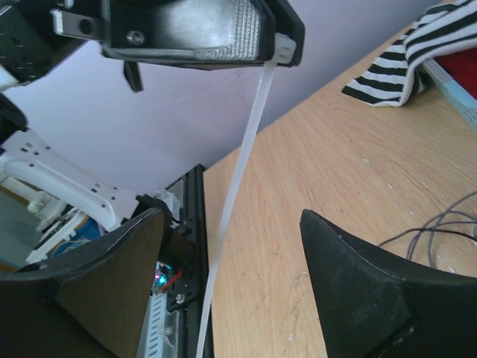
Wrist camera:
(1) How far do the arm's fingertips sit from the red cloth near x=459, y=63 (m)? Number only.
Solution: 0.408
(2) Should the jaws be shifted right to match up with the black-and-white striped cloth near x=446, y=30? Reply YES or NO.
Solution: YES
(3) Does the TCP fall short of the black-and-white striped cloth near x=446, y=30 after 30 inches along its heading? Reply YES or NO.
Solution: NO
